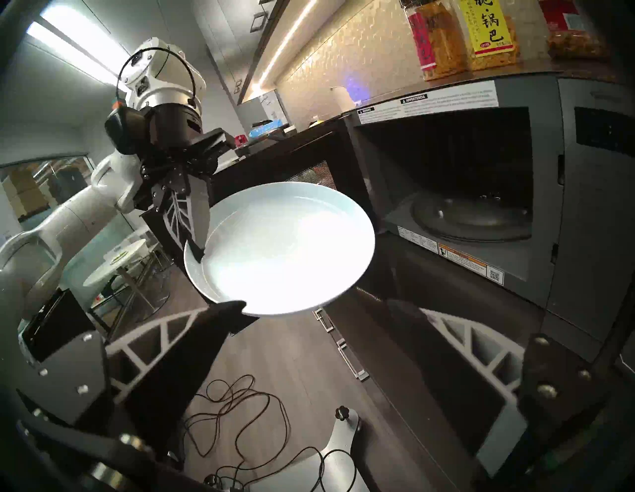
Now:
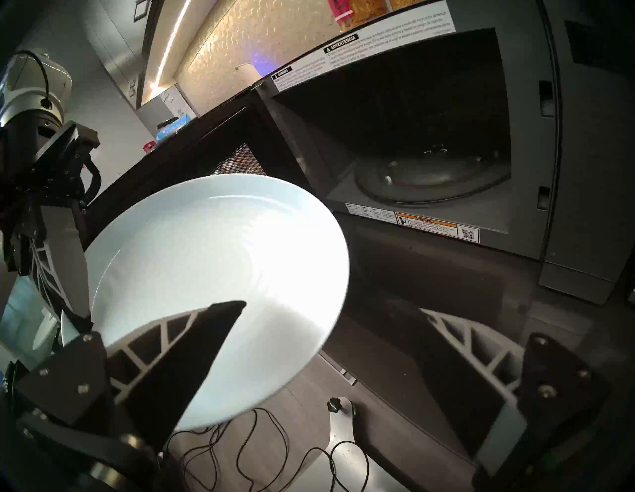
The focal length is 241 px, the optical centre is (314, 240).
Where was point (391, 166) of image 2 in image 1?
[446, 203]
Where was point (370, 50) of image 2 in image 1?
[434, 108]
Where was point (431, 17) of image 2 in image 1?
[482, 92]
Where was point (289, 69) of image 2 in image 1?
[372, 108]
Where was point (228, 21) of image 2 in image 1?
[331, 44]
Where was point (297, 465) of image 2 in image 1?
[290, 458]
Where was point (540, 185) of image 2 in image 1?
[554, 242]
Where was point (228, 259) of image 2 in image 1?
[296, 239]
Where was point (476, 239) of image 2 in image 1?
[501, 281]
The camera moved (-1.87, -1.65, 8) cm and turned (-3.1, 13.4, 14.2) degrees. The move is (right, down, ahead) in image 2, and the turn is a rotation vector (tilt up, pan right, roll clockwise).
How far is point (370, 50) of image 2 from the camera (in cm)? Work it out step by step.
In image 1: (434, 108)
Lens distortion: too large to triangulate
Estimated depth ≈ 22.5 cm
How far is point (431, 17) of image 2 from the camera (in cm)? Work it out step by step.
In image 1: (482, 92)
Lens distortion: too large to triangulate
Estimated depth ≈ 16.3 cm
